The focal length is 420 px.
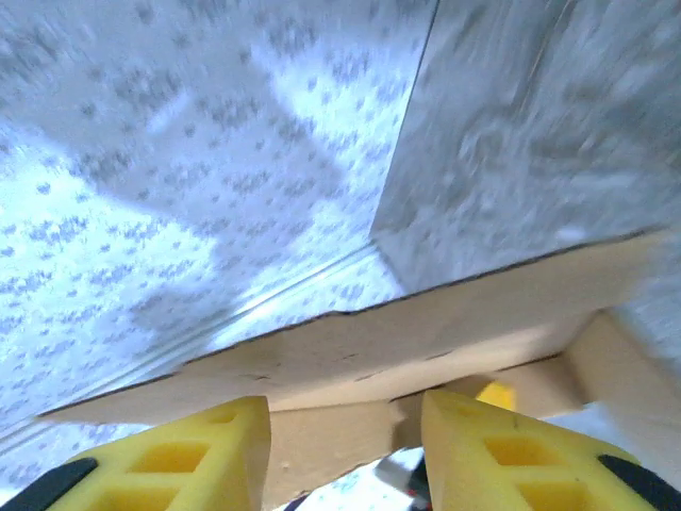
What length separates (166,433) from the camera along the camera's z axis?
0.073m

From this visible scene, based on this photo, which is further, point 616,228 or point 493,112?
point 493,112

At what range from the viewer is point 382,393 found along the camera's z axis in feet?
0.778

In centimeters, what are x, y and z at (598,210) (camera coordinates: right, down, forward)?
(22.7, -4.1, 36.5)

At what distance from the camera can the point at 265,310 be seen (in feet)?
2.713

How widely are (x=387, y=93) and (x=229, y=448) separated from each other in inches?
19.41

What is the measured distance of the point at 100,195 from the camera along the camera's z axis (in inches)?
15.24

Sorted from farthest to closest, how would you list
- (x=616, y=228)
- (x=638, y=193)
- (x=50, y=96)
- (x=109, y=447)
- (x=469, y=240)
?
(x=469, y=240)
(x=616, y=228)
(x=638, y=193)
(x=50, y=96)
(x=109, y=447)

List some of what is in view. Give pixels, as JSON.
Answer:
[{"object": "paper box", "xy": [426, 341]}]

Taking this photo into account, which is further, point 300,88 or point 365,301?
point 365,301

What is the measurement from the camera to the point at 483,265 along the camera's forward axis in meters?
0.561

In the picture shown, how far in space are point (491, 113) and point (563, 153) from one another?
8.9 cm

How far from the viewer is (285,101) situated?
0.418 m

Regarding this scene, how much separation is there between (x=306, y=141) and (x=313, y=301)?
427mm

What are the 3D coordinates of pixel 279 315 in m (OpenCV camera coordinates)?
(-0.125, 0.119, 0.833)

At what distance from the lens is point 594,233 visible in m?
0.381

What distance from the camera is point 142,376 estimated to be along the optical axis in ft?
2.494

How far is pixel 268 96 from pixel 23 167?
8.36 inches
